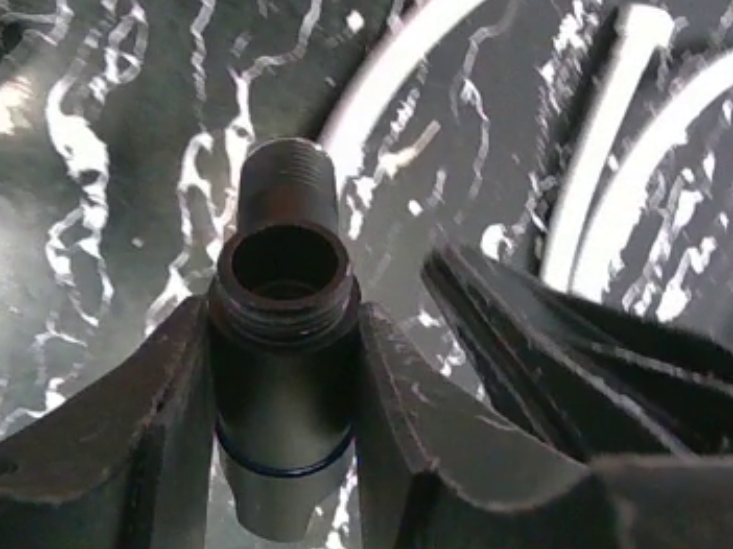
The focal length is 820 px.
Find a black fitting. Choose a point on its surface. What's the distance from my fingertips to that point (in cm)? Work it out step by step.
Where the fingertips would meet: at (282, 314), depth ≈ 14.9 cm
Black fitting: at (264, 366), depth ≈ 12.2 cm
Forward = object depth − fingertip depth = 12.2 − 14.9 = -2.7 cm
Right of the fingertips ≈ -0.2 cm
Down from the fingertips ≈ 0.4 cm
Straight-line distance = √(forward² + right² + down²) = √((-2.7)² + (-0.2)² + 0.4²) = 2.7 cm
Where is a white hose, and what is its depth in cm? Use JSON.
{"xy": [579, 253], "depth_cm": 43.8}
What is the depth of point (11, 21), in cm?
26.0
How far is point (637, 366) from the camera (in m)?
0.183
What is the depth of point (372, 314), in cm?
13.2
